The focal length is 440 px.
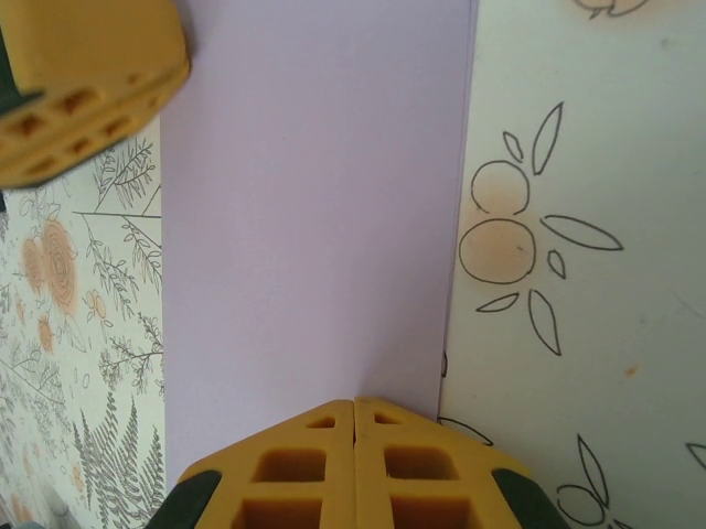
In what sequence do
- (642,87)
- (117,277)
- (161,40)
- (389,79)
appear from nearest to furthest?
(642,87) < (389,79) < (161,40) < (117,277)

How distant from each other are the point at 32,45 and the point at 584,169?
100mm

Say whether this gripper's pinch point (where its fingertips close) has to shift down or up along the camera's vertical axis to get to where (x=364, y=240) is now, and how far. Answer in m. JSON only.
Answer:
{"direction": "up", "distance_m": 0.039}

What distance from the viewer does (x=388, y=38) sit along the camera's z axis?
7.7cm

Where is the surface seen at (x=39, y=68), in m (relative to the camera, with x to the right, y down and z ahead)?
(-0.061, -0.038, 0.083)

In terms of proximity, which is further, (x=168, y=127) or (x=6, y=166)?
(x=168, y=127)

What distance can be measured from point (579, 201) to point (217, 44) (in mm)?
92

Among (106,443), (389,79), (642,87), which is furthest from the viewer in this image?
(106,443)

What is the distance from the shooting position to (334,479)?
0.203 feet

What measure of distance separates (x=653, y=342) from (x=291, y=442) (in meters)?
0.056

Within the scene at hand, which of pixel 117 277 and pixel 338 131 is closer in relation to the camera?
pixel 338 131

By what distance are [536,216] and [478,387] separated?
0.031 metres

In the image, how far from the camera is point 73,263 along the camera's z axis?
0.193 m

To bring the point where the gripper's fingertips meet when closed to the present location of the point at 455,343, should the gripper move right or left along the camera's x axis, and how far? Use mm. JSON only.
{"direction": "right", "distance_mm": 17}

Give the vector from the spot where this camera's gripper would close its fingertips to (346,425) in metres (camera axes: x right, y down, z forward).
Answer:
(-0.002, -0.005, -0.015)

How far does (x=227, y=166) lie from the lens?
0.366ft

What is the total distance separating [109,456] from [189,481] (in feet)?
0.575

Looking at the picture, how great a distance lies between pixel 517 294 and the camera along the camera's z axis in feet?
0.227

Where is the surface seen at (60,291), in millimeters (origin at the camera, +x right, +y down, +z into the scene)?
(-144, 14, 211)

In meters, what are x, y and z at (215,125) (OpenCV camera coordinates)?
(-0.036, -0.036, 0.112)

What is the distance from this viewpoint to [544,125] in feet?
0.208

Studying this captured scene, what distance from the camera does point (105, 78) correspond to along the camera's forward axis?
94 mm

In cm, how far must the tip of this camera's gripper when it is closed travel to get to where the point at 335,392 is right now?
0.8

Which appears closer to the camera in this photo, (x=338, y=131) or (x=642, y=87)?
(x=642, y=87)

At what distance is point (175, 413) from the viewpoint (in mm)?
151

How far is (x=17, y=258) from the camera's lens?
25.1cm
